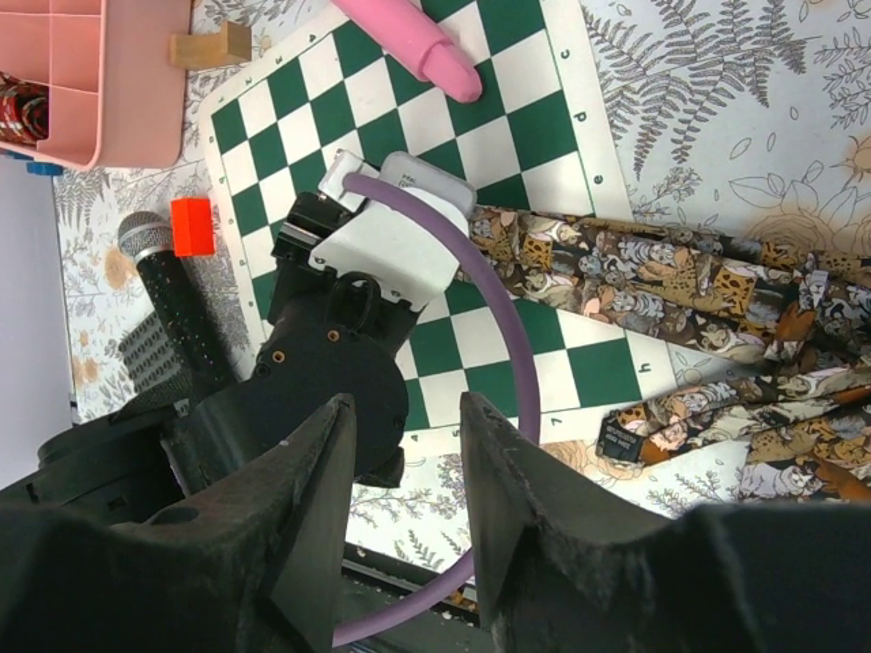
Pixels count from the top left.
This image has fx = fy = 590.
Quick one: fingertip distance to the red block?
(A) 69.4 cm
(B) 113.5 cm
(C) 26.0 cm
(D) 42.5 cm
D
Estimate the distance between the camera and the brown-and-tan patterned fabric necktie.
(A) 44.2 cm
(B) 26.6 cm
B
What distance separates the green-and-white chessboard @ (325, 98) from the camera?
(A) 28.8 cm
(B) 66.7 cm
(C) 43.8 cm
C
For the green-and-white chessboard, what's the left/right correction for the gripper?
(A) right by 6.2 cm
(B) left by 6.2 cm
B
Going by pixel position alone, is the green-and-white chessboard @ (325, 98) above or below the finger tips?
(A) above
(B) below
A
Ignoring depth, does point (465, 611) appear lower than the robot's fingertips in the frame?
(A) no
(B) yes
B
